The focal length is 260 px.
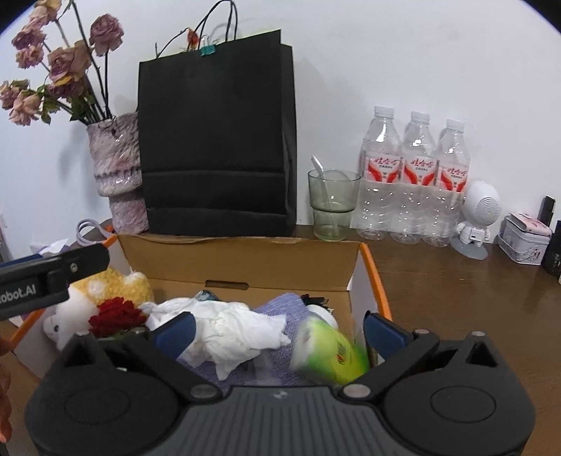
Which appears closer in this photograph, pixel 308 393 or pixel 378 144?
pixel 308 393

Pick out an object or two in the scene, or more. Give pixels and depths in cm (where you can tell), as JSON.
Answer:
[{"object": "crumpled white tissue", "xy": [238, 333], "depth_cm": 16.2}, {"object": "blurred green packet", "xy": [330, 354]}, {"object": "black paper bag", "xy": [214, 140], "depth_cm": 34.4}, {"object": "glass", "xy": [333, 207]}, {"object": "purple cloth", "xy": [281, 305], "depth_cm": 22.7}, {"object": "white figurine", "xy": [477, 218], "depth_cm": 35.5}]

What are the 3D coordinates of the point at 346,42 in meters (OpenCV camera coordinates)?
(0.108, -0.346, 0.316)

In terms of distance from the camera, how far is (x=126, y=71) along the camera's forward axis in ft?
1.276

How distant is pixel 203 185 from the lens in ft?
1.251

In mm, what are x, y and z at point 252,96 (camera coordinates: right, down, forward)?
(-38, -206, 298)

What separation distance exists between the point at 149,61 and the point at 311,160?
0.333m

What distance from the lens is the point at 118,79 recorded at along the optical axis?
1.314 feet

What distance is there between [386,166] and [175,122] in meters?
0.332

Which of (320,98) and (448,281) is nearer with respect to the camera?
(448,281)

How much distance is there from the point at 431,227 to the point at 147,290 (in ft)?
1.464

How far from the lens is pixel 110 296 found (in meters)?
0.221

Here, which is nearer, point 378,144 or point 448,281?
point 448,281

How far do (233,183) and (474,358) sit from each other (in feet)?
1.174

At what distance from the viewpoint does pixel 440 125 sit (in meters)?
0.349

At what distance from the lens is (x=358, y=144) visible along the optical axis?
16.10 inches

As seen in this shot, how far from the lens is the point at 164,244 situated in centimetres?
31.2

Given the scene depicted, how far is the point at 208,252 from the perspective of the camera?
30.9cm
